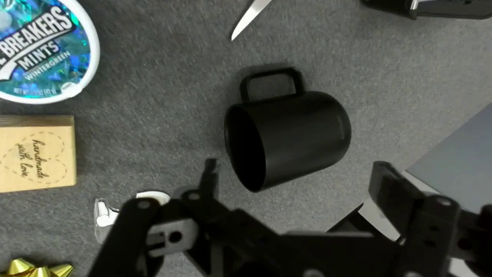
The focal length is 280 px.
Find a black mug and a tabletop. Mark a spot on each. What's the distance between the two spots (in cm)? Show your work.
Black mug: pixel (301, 133), depth ≈ 23.8 cm
Tabletop: pixel (161, 96), depth ≈ 24.8 cm
Gap in the image plane ≈ 12.5 cm
Depth gap = 24.8 - 23.8 = 1.0 cm
Total distance = √(gap in the image plane² + depth gap²) = √(12.5² + 1.0²) = 12.5 cm
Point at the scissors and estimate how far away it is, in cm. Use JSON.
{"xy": [250, 20], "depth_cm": 24.8}
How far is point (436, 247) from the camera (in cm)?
8.2
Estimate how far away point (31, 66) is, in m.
0.180
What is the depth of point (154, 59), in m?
0.229
